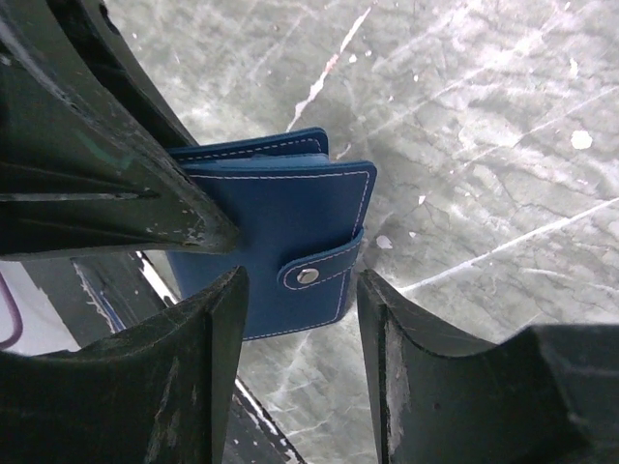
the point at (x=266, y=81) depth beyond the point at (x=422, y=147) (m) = 0.04
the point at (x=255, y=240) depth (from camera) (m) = 0.15
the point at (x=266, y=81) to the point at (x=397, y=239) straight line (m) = 0.12
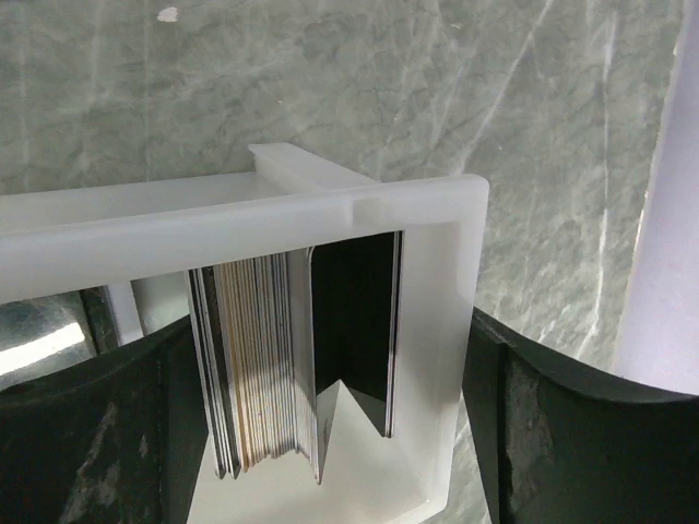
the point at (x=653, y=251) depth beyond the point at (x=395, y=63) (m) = 0.18
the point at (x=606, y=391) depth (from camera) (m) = 0.07
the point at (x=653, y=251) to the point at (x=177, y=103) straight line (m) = 0.36
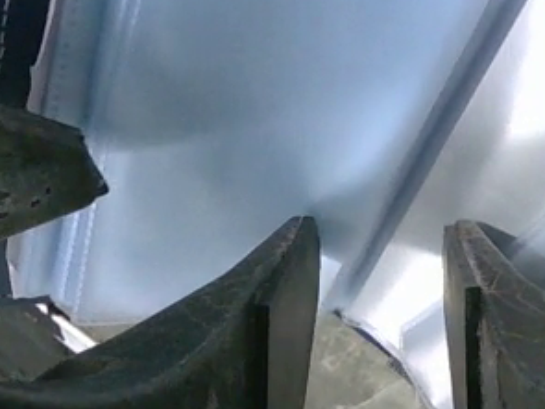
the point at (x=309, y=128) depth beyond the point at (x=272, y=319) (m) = 0.04
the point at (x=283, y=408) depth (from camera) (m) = 0.10
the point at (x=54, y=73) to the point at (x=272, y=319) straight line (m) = 0.06
